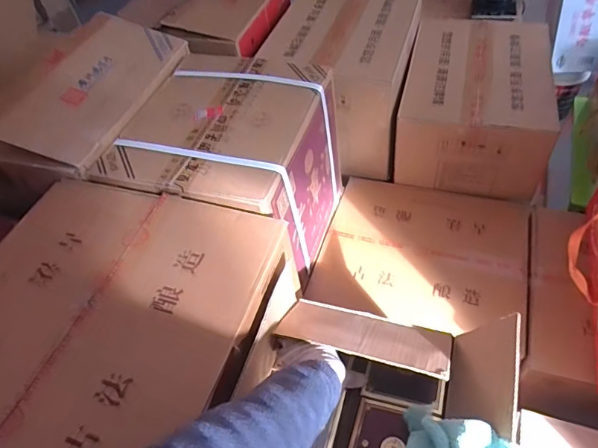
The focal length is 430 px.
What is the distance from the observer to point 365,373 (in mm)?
575

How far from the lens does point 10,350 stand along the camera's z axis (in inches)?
20.17

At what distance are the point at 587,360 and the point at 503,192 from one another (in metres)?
0.385

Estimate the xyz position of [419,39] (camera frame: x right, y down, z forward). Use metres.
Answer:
(0.306, -0.467, 1.081)

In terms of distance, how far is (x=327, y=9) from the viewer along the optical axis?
1088 millimetres

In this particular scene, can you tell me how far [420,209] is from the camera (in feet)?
3.206

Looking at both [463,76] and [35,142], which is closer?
[35,142]

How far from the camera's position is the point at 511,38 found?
104.1 cm

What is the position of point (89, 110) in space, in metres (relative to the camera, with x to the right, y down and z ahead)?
(-0.350, -0.191, 0.757)

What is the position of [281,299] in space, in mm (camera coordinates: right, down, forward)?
(-23, 99, 572)

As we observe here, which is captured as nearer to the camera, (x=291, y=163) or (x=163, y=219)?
(x=163, y=219)

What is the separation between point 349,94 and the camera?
924mm

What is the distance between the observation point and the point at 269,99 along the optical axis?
757 millimetres

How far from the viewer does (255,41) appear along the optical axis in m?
1.018

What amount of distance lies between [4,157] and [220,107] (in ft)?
1.142

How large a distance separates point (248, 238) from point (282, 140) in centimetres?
19.2

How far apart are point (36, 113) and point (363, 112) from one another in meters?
0.608

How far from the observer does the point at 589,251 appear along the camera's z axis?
81.6 centimetres

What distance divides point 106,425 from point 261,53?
78.3 cm

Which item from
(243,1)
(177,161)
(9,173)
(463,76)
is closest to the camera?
(177,161)

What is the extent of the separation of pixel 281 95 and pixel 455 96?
0.407m

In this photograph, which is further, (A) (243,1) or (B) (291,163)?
(A) (243,1)

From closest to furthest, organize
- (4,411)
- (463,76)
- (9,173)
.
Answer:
(4,411) < (9,173) < (463,76)
